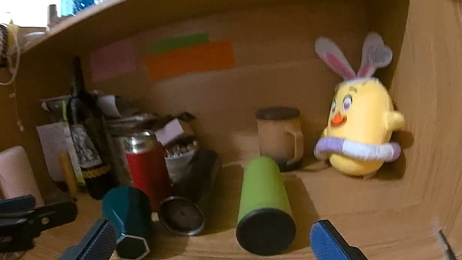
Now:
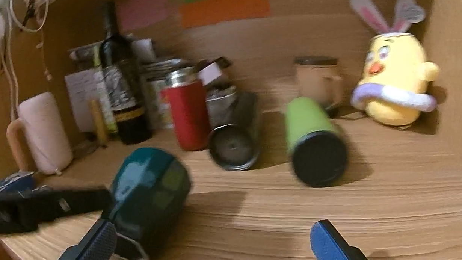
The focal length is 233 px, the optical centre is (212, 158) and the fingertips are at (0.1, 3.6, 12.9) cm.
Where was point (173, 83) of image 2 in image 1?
[132, 149]
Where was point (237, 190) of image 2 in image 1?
[187, 257]
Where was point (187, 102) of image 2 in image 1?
[145, 167]
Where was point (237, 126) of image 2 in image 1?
[185, 199]
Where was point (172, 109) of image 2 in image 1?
[132, 173]
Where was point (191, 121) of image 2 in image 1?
[148, 185]
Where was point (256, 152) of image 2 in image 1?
[205, 220]
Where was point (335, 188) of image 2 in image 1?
[284, 256]
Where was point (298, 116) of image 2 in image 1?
[250, 185]
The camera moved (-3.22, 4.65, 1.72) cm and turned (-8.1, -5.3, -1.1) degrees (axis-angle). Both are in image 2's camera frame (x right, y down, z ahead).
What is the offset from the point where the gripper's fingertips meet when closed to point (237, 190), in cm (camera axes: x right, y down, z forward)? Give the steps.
Same point in image 1: (187, 257)
Lens distortion: too large to triangulate
Estimated depth ≈ 26.1 cm
Right of the camera = (x - centre x) × depth / focal length = (237 - 212) × 26.1 / 233 = 2.8 cm
Down from the camera = (y - centre y) × depth / focal length = (190 - 158) × 26.1 / 233 = 3.6 cm
Offset = (right, down, depth) - fingertips = (2.8, 3.6, 26.1) - (0.1, 3.6, 12.9) = (2.7, 0.0, 13.2) cm
Between the fingers? no
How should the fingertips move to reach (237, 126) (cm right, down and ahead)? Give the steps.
Same point in image 1: (185, 199)
Lens distortion: small
Without the rotation = (185, 199) rotated by (8.1, 5.3, 1.1) degrees = (206, 165)
Disparity in y = 165 - 126 = 39 px
Pixels from centre = 165 - 158 = 7 px
Depth = (focal length × move down - pixels from centre × move ahead) / disparity = (233 × 4.65 - 7 × 1.72) / 39 = (1083.45 - 12.04) / 39 = 1071.41 / 39 = 27.5 cm
Right of the camera = (x - centre x) × depth / focal length = (237 - 212) × 27.5 / 233 = 3.0 cm
Down from the camera = (y - centre y) × depth / focal length = (126 - 158) × 27.5 / 233 = -3.8 cm
Offset = (right, down, depth) - fingertips = (3.0, -3.8, 27.5) - (0.1, 3.6, 12.9) = (2.9, -7.4, 14.6) cm
Between the fingers? no
